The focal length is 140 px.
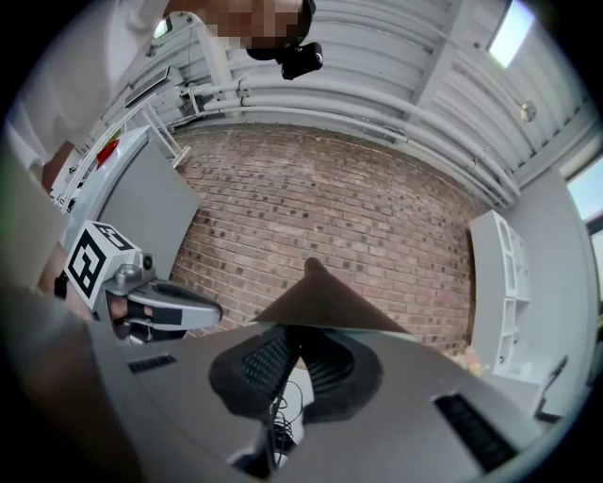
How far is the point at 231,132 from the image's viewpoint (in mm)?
1181

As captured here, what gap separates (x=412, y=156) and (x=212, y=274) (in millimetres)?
2030

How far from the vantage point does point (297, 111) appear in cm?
100.6

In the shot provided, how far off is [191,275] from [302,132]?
57.63 inches

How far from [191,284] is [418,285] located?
4.573 feet

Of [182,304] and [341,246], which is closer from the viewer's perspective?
[182,304]

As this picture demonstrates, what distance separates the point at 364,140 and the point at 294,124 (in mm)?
713

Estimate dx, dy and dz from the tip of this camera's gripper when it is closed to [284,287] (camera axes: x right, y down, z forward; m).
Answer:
(-0.086, 0.189, 0.616)

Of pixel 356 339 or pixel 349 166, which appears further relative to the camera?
pixel 349 166

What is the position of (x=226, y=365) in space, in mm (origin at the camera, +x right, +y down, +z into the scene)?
(-30, 50, 42)

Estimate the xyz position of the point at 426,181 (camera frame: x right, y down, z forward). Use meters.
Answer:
(1.165, -0.556, 1.027)

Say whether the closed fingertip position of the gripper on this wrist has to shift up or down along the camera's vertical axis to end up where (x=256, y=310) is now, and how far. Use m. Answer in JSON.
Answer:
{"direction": "down", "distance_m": 0.310}

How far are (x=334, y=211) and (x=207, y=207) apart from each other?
0.855 metres

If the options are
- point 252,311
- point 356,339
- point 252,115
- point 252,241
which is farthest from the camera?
point 252,115

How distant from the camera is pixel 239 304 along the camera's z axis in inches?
27.05

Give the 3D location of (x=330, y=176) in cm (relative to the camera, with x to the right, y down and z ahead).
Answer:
(20.4, -46.1, 96.4)

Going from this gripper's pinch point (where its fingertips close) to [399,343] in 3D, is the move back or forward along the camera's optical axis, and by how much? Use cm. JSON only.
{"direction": "back", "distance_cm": 5.2}

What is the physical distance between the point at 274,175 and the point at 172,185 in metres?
0.639

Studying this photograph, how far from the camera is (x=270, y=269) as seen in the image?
0.750 metres

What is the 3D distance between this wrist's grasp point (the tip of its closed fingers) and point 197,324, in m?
0.116

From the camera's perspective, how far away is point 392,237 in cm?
82.9

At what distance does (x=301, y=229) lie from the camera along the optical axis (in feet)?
2.709

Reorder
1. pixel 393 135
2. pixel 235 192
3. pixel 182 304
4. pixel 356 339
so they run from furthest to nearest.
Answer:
pixel 393 135
pixel 235 192
pixel 182 304
pixel 356 339

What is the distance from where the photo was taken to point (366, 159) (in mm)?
1052

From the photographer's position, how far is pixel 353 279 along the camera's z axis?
742 mm

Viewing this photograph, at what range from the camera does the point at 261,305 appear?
69.0cm
